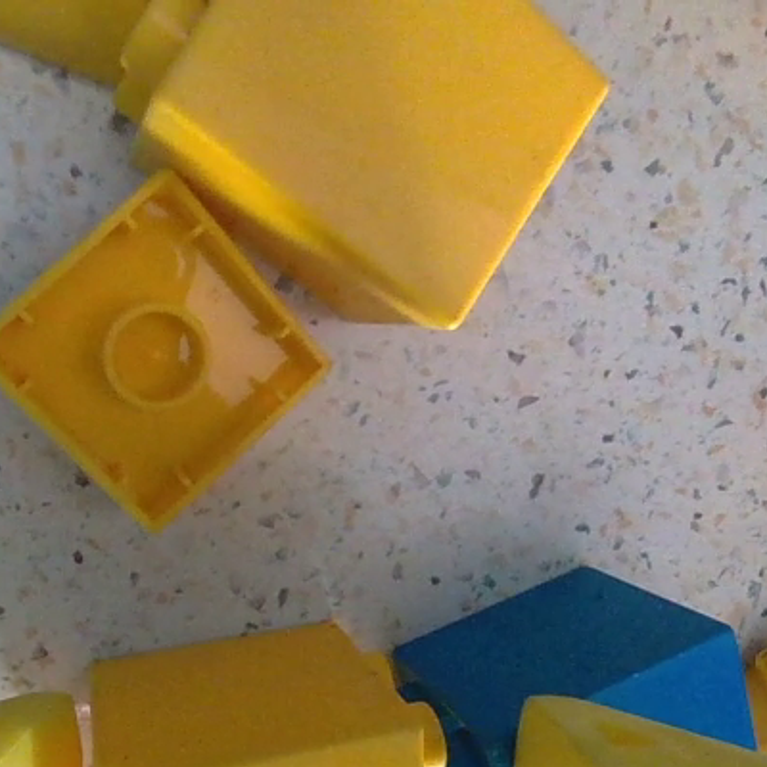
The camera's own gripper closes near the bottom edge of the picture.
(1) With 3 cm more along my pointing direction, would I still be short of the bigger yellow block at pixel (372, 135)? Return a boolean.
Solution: False
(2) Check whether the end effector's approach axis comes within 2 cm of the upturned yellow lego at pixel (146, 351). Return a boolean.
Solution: False
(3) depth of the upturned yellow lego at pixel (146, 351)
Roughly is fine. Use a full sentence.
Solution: The depth of the upturned yellow lego at pixel (146, 351) is 9 cm.
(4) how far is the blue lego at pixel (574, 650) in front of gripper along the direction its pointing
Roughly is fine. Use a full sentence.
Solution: The along-axis distance from the fingertips to the blue lego at pixel (574, 650) works out to 2 cm.
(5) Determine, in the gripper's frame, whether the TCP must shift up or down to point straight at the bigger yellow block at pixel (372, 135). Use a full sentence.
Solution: In the end effector's frame, the vertical direction toward the bigger yellow block at pixel (372, 135) is up.
